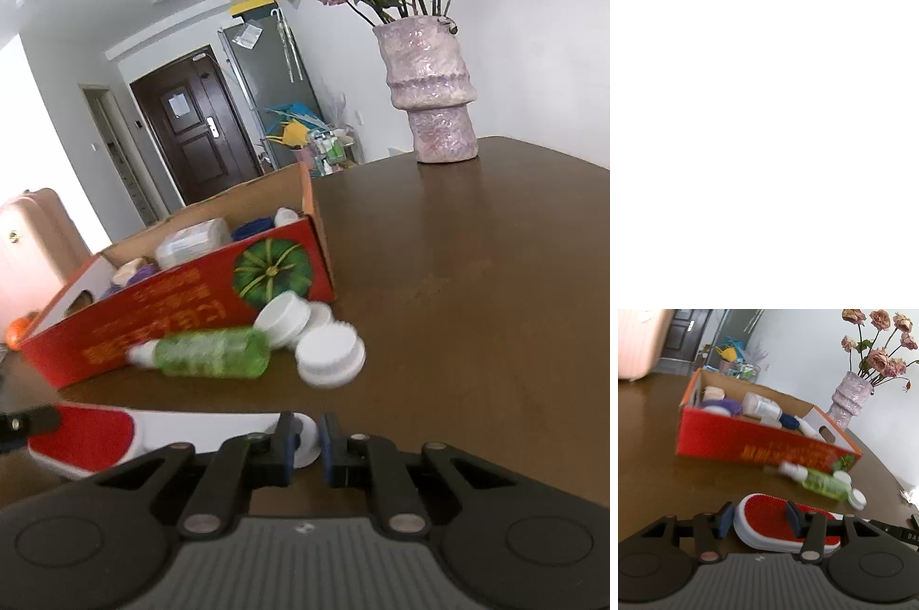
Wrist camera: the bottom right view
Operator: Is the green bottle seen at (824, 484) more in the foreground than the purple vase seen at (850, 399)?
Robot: yes
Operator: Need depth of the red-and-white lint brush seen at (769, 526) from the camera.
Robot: 0.129 metres
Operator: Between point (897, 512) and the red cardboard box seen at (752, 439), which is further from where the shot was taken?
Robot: point (897, 512)
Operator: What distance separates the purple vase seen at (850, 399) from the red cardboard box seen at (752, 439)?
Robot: 0.531 metres
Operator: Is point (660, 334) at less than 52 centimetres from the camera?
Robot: yes
